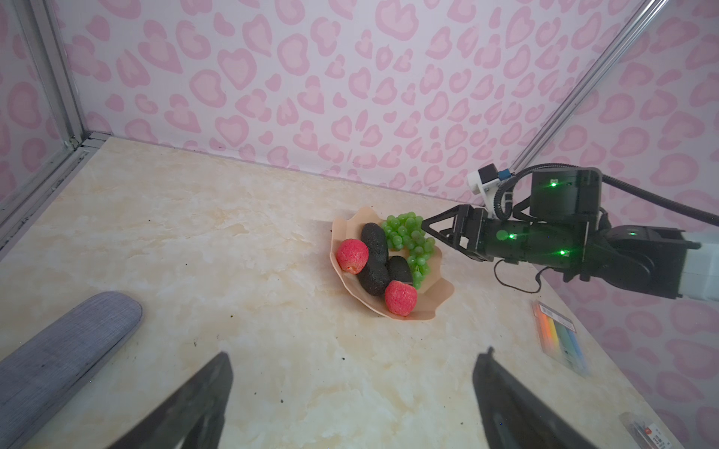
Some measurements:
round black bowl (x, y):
no round black bowl in view
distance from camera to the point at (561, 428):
6.1 cm
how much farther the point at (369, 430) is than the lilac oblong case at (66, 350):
7.6 cm
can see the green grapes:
yes
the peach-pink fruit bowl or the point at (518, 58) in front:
the peach-pink fruit bowl
